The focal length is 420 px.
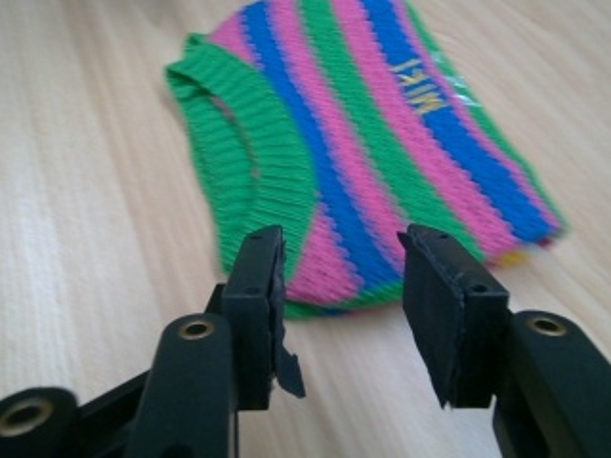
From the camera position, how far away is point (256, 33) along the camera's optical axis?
0.200m

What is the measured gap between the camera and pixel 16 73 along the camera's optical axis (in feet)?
0.635

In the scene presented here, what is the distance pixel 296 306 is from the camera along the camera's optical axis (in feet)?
0.499

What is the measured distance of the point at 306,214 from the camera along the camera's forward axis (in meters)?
0.158

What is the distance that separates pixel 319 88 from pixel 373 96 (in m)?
0.024

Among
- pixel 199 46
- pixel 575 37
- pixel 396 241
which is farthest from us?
pixel 575 37

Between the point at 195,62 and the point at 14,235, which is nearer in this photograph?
the point at 14,235

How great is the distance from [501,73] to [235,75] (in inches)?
6.03

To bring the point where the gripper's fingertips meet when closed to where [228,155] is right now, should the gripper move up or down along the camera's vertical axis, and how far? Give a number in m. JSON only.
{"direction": "up", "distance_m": 0.040}

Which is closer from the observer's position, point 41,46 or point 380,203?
point 380,203

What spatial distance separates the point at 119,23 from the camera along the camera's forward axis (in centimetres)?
21.6

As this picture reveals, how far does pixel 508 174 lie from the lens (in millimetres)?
158

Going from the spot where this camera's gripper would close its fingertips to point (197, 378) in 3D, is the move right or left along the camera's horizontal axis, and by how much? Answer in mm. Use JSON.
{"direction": "left", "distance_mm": 25}

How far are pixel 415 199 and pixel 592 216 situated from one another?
0.100 metres

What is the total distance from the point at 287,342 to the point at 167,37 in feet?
0.552

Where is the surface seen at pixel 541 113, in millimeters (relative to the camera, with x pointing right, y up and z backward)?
(129, 63, -224)

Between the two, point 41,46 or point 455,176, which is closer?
point 455,176

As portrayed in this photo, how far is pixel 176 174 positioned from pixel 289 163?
0.049 meters

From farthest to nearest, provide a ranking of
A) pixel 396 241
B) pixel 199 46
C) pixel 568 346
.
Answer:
pixel 199 46 > pixel 396 241 > pixel 568 346

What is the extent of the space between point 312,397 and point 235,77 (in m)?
0.140

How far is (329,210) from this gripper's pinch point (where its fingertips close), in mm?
49

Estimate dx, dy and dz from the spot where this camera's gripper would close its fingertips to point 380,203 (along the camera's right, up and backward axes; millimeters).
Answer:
(19, 18, -47)

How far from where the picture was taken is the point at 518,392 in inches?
2.64

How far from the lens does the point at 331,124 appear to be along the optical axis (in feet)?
0.578

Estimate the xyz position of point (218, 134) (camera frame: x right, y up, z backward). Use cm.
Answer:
(-3.8, 4.1, -18.1)

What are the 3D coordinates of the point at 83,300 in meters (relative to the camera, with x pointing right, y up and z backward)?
(-0.079, -0.025, -0.147)

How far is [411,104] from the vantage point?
17.9 cm
